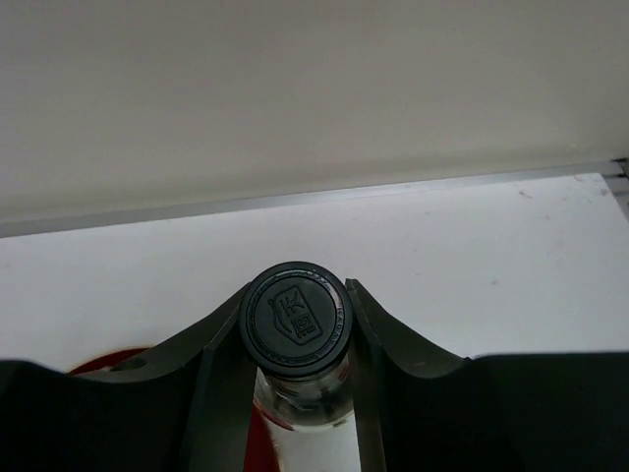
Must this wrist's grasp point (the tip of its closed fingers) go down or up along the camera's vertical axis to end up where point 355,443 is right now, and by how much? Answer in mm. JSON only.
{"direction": "down", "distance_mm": 177}

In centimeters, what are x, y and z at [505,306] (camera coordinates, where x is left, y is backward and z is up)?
(-21.1, -42.9, -7.5)

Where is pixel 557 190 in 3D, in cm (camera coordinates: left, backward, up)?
(-31.9, -50.6, 6.5)

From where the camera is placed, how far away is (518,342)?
0.41 meters

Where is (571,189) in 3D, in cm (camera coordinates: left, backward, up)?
(-33.7, -50.6, 6.6)

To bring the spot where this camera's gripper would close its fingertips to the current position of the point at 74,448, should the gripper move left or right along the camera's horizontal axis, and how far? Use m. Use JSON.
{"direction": "left", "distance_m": 0.021}

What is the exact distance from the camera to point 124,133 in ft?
1.40

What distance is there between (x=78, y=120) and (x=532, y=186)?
554 millimetres

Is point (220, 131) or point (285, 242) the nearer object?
point (220, 131)

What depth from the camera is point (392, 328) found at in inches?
3.72

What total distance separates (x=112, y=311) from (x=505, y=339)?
0.45 meters

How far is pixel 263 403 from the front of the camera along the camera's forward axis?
0.16m

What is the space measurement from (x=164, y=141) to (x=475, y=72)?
1.128 ft

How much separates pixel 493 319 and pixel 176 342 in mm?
408

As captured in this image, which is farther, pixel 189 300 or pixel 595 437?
pixel 189 300

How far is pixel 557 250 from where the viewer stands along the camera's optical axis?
460 millimetres

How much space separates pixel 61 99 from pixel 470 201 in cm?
48.2

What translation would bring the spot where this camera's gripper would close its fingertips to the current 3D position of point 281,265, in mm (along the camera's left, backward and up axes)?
(5, 42, 12)

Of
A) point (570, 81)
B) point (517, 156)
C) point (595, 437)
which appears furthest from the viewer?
point (517, 156)

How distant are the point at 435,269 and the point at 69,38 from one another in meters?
0.43

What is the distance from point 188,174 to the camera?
0.50 m

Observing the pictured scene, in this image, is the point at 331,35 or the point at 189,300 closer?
the point at 331,35

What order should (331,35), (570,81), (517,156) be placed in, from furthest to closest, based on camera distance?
(517,156), (570,81), (331,35)

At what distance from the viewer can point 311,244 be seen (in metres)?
0.49

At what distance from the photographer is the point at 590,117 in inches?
17.72

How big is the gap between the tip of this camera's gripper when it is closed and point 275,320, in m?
0.05

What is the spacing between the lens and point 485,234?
478mm
